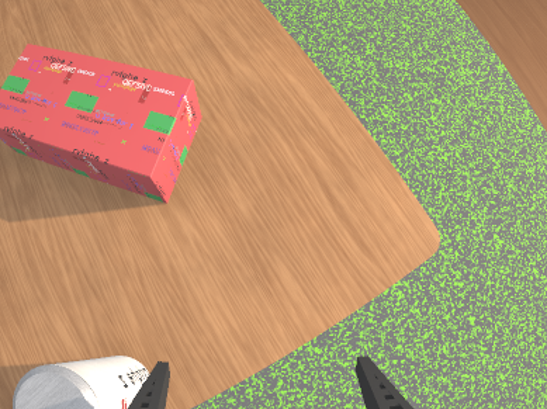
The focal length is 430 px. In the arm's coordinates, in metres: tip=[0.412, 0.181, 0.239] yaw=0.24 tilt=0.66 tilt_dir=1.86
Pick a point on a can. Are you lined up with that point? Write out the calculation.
Can: at (75, 402)
Spot straight below the gripper: (258, 348)
Error right in the image ≈ -0.094 m
Error up in the image ≈ -0.027 m
Image right, in the arm's axes = (cos(yaw), sin(yaw)) = (cos(0.24), sin(0.24)) = (0.971, 0.238)
Image up, in the arm's axes = (-sin(yaw), cos(yaw)) = (-0.238, 0.971)
Move = error right × image right + error up × image up = -0.094 × (0.971, 0.238) + (-0.027) × (-0.238, 0.971) = (-0.085, -0.049) m
Goal = tip + move = (0.412, 0.181) + (-0.085, -0.049) = (0.327, 0.132) m
Distance to move = √((-0.085)² + (-0.049)²) = 0.098 m
Lined up (within 0.02 m)? 0.098 ≥ 0.02, so no
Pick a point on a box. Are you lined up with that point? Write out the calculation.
Box: at (97, 118)
Spot straight below the gripper: (258, 348)
Error right in the image ≈ -0.122 m
Error up in the image ≈ 0.171 m
Image right, in the arm's axes = (cos(yaw), sin(yaw)) = (cos(0.24), sin(0.24)) = (0.971, 0.238)
Image up, in the arm's axes = (-sin(yaw), cos(yaw)) = (-0.238, 0.971)
Move = error right × image right + error up × image up = -0.122 × (0.971, 0.238) + 0.171 × (-0.238, 0.971) = (-0.159, 0.137) m
Goal = tip + move = (0.412, 0.181) + (-0.159, 0.137) = (0.253, 0.318) m
Distance to move = √((-0.159)² + 0.137²) = 0.210 m
Lined up (within 0.02 m)? 0.210 ≥ 0.02, so no
